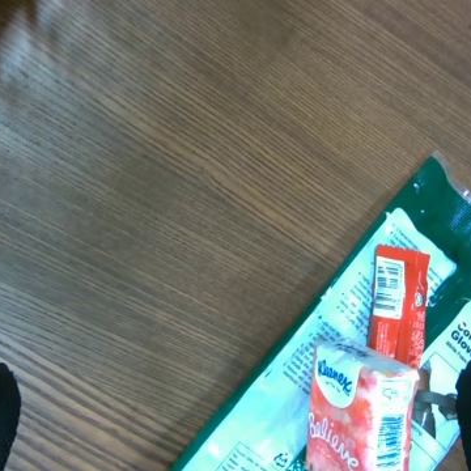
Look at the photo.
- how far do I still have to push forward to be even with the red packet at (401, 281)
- roughly 12.8 centimetres
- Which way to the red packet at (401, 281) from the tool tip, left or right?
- right
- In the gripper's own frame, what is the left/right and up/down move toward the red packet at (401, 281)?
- right by 8.9 centimetres, down by 5.3 centimetres
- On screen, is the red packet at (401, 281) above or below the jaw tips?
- above
